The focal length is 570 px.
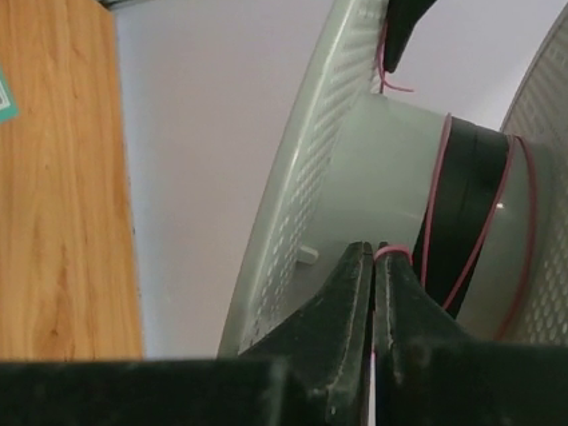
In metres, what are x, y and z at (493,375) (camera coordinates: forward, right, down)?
(0.032, 0.012, 0.009)

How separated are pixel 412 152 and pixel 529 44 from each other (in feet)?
2.049

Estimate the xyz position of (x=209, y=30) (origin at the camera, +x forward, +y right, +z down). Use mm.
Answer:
(807, -101, -254)

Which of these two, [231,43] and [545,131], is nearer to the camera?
[545,131]

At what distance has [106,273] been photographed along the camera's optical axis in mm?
689

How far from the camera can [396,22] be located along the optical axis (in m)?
0.179

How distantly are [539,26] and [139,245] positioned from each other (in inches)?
22.91

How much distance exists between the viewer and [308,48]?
764mm

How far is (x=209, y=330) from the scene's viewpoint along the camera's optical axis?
743mm

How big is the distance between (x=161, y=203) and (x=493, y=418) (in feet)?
2.545

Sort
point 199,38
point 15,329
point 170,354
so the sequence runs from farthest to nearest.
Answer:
point 199,38 → point 170,354 → point 15,329

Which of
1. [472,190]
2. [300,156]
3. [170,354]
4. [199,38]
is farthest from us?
[199,38]

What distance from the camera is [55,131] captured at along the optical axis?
65.0 centimetres

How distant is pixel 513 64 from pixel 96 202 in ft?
1.738

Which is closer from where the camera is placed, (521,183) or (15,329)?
(521,183)

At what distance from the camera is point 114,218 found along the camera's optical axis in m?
0.727

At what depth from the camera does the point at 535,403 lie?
0.031m

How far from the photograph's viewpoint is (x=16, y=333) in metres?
0.546

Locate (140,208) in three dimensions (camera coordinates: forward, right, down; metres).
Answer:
(0.784, -0.182, -0.006)

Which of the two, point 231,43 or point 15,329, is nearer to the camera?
point 15,329

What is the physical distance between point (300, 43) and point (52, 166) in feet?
1.119

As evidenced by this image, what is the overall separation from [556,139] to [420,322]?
9.6 cm

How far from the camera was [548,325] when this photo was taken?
0.130 metres
